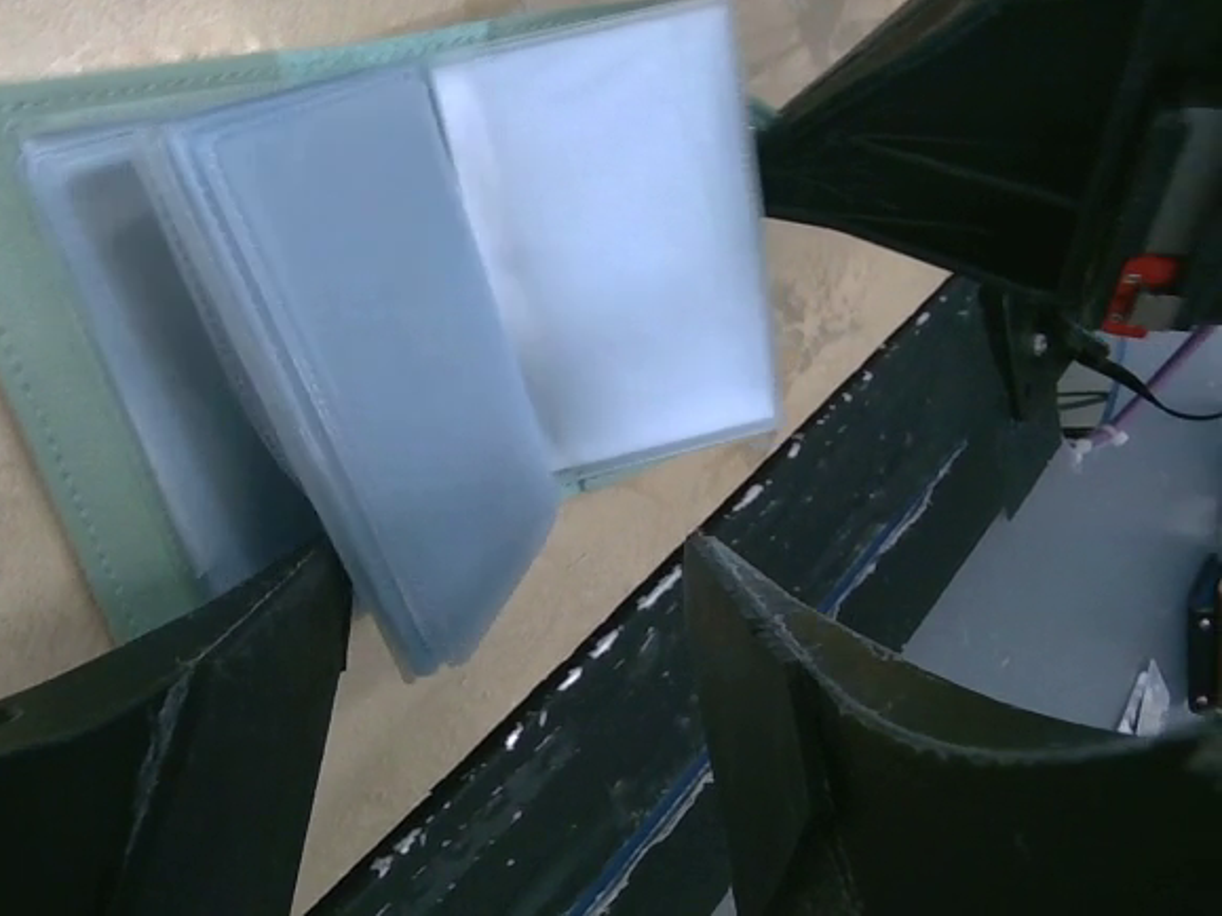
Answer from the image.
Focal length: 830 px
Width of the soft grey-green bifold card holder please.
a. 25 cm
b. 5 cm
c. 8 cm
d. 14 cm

d.

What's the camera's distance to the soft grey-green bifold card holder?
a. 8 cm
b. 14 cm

b.

